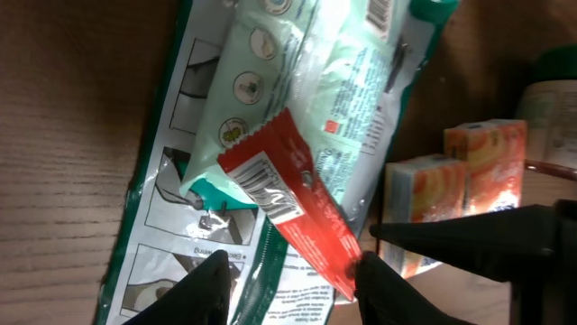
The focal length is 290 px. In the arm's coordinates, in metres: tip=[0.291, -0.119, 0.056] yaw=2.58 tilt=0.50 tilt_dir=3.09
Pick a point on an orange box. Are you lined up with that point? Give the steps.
Orange box: at (460, 171)
Spot straight below the gripper: (241, 209)
Offset right in the image ~ 0.138 m
Offset up in the image ~ 0.009 m
Image right, in the arm's axes = (cos(yaw), sin(yaw)) = (cos(2.58), sin(2.58)) = (-0.846, 0.533)
Image up, in the arm's axes = (-sin(yaw), cos(yaw)) = (-0.533, -0.846)
Move = offset right * image right + offset up * image up = 0.138 * (-0.846, 0.533) + 0.009 * (-0.533, -0.846) = (-0.122, 0.066) m
Target = tip + move = (0.291, -0.119) + (-0.122, 0.066) = (0.169, -0.053) m
Distance to move = sqrt((-0.122)**2 + 0.066**2) = 0.139 m
Lined up (within 0.02 m)? 0.139 >= 0.02, so no
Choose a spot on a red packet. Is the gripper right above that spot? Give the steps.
Red packet: at (308, 209)
Spot straight below the gripper: (241, 209)
Offset right in the image ~ 0.020 m
Offset up in the image ~ 0.009 m
Image right, in the arm's axes = (cos(yaw), sin(yaw)) = (cos(2.58), sin(2.58)) = (-0.846, 0.533)
Image up, in the arm's axes = (-sin(yaw), cos(yaw)) = (-0.533, -0.846)
Move = offset right * image right + offset up * image up = 0.020 * (-0.846, 0.533) + 0.009 * (-0.533, -0.846) = (-0.022, 0.003) m
Target = tip + move = (0.291, -0.119) + (-0.022, 0.003) = (0.269, -0.116) m
Distance to move = sqrt((-0.022)**2 + 0.003**2) = 0.022 m
Lined up (within 0.02 m)? 0.022 >= 0.02, so no
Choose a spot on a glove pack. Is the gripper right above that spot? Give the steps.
Glove pack: at (163, 227)
Spot straight below the gripper: (241, 209)
Offset right in the image ~ -0.035 m
Offset up in the image ~ -0.004 m
Image right, in the arm's axes = (cos(yaw), sin(yaw)) = (cos(2.58), sin(2.58)) = (-0.846, 0.533)
Image up, in the arm's axes = (-sin(yaw), cos(yaw)) = (-0.533, -0.846)
Move = offset right * image right + offset up * image up = -0.035 * (-0.846, 0.533) + (-0.004) * (-0.533, -0.846) = (0.032, -0.015) m
Target = tip + move = (0.291, -0.119) + (0.032, -0.015) = (0.323, -0.134) m
Distance to move = sqrt(0.032**2 + (-0.015)**2) = 0.035 m
Lined up (within 0.02 m)? 0.035 >= 0.02, so no
